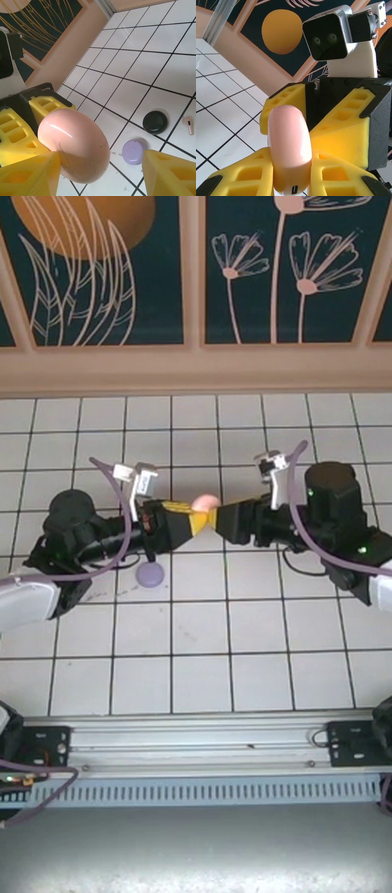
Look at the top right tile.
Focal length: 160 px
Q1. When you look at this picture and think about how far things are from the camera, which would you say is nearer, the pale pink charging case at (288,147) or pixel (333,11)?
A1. That would be the pale pink charging case at (288,147).

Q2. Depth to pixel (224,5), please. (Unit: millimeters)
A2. 662 mm.

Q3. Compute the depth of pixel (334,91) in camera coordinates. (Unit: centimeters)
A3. Maybe 16.6 cm.

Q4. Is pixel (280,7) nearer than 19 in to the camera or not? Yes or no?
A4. No

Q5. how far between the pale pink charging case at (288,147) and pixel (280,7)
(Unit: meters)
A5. roughly 0.690 m

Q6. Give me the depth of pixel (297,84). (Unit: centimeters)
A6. Estimated at 17.0 cm.

